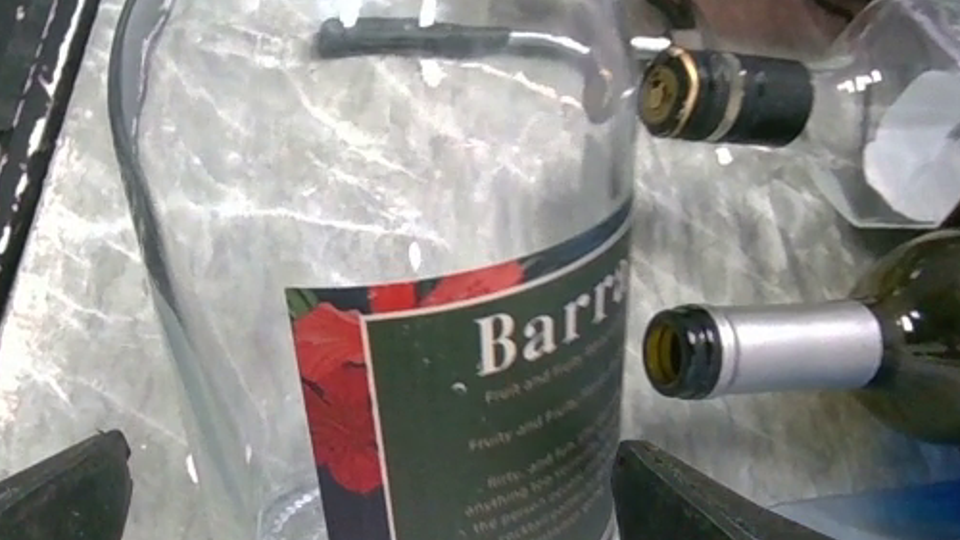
Should the hand be moved left or right to match up with the black cap at column 719, row 97?
right
What is the depth gap between the gripper fingertips and the black cap at column 719, row 97, along the approach direction only in cm?
approx. 15.2 centimetres
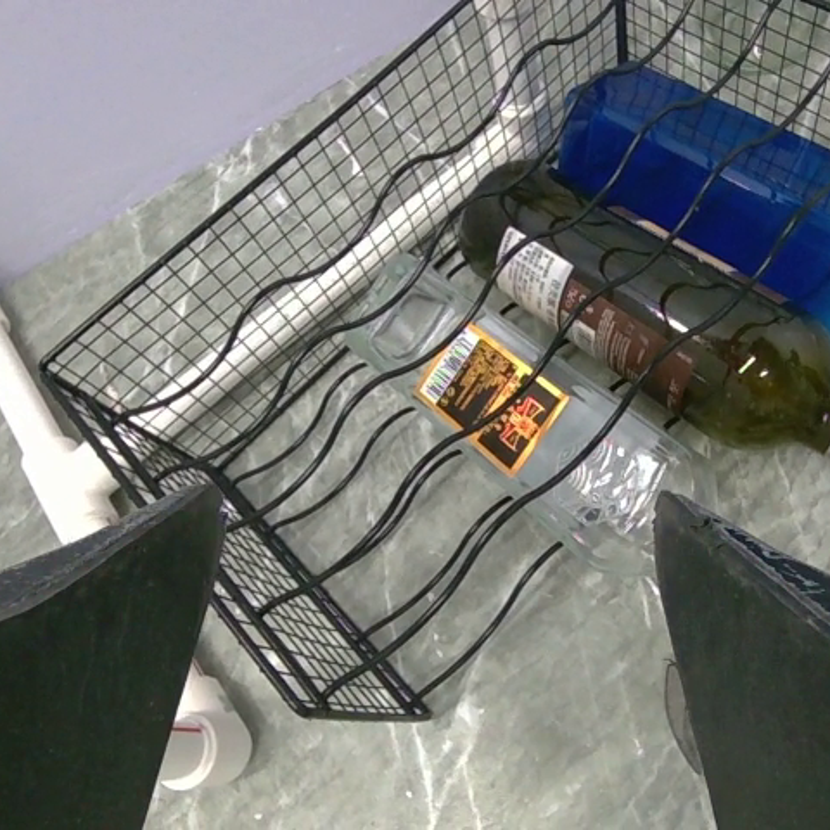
Should the hand be moved left or right to match up with the wine bottle at column 751, row 384?
right
What is the depth gap between the gripper fingertips and the wine bottle at column 751, row 384, along the approach direction only in cm?
approx. 14.2 centimetres
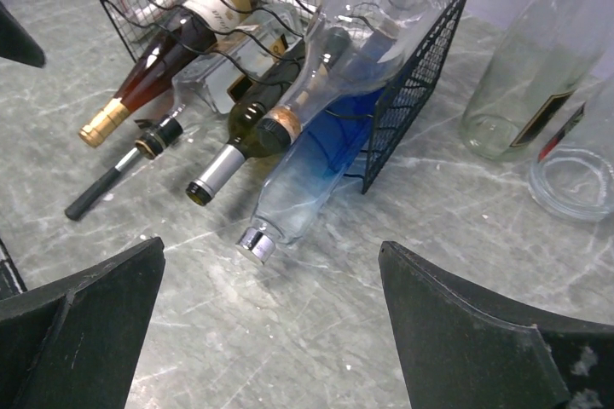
Should the hand be moved left or right to match up with the black handle?
left
What is the depth gap between the gripper fingertips and the black cap at column 273, row 135, along the approach direction only in cm?
approx. 13.0 centimetres
